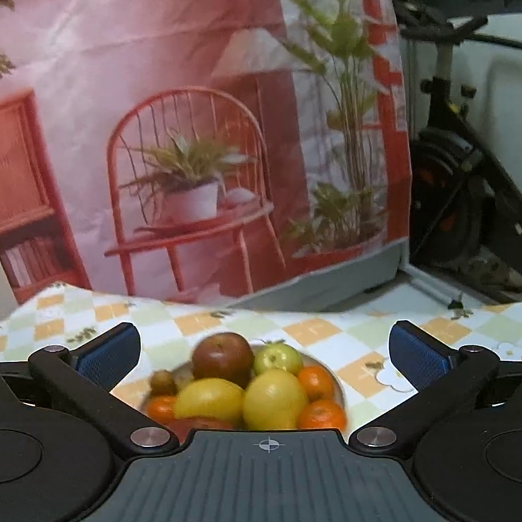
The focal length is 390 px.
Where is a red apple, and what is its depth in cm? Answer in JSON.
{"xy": [220, 356], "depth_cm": 35.2}
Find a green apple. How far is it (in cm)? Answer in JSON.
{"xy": [277, 356], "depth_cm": 35.6}
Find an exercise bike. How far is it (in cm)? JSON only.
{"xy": [466, 203], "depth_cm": 112.3}
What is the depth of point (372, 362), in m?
0.386
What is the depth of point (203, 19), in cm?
83.6
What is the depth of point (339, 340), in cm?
43.4
